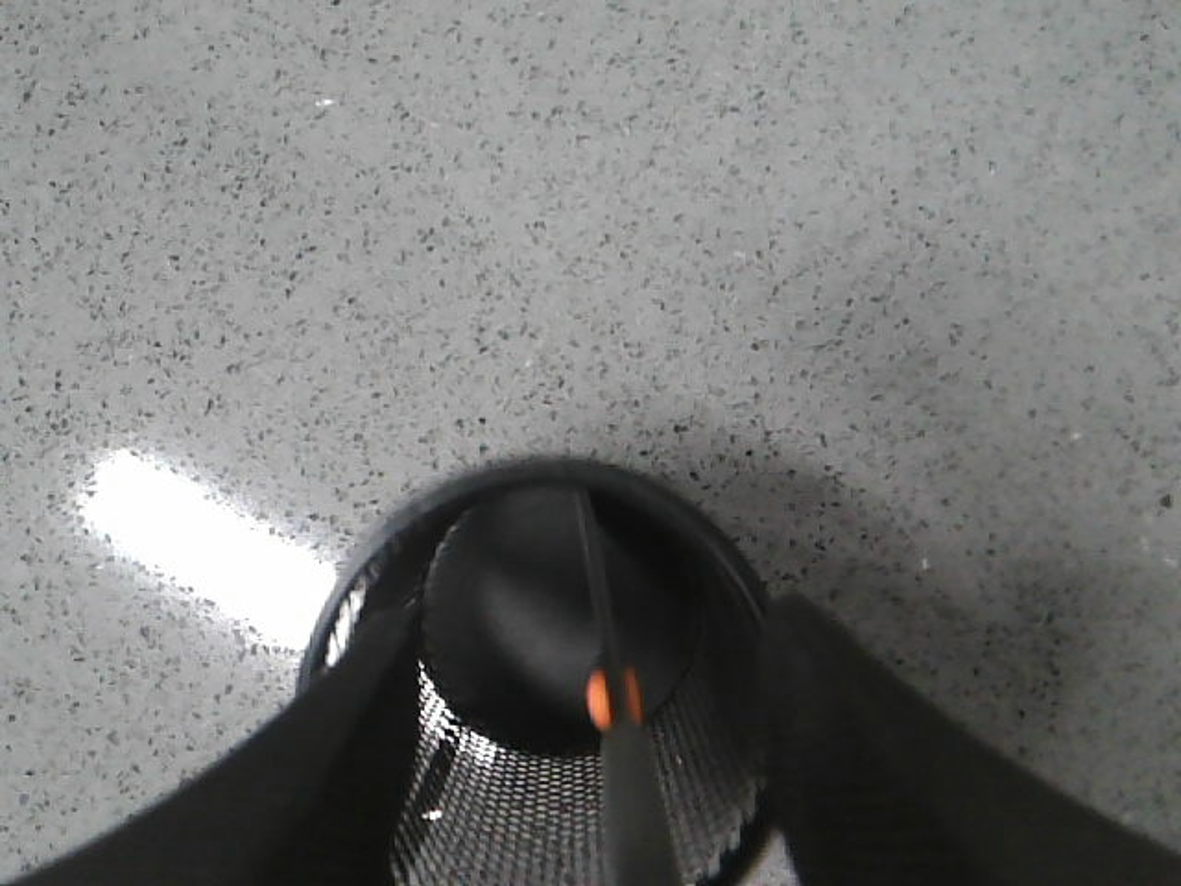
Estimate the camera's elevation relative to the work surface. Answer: 0.259 m
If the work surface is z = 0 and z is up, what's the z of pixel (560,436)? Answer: 0.000 m
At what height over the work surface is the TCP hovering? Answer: 0.138 m
